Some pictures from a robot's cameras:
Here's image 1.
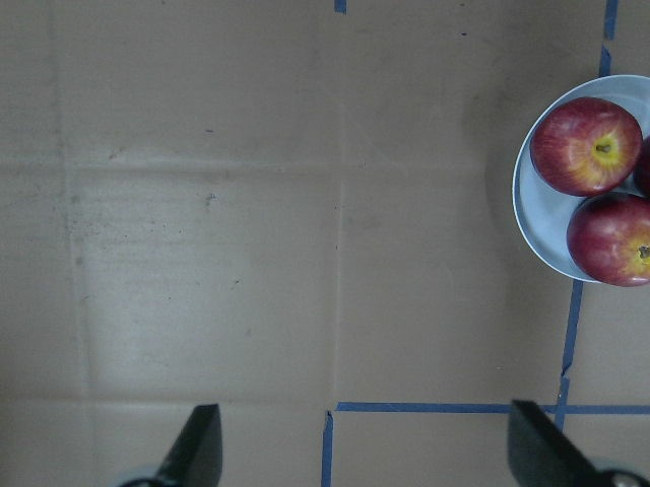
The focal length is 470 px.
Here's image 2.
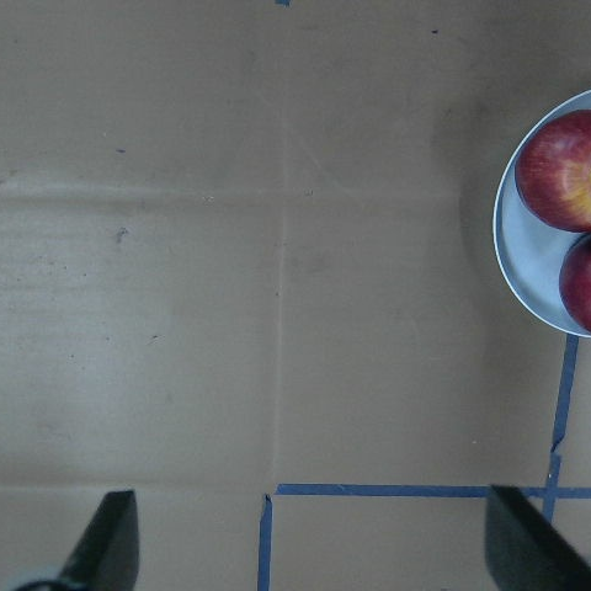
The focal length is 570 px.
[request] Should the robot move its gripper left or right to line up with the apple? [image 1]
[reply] Right.
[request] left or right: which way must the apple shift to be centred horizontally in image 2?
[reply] Left.
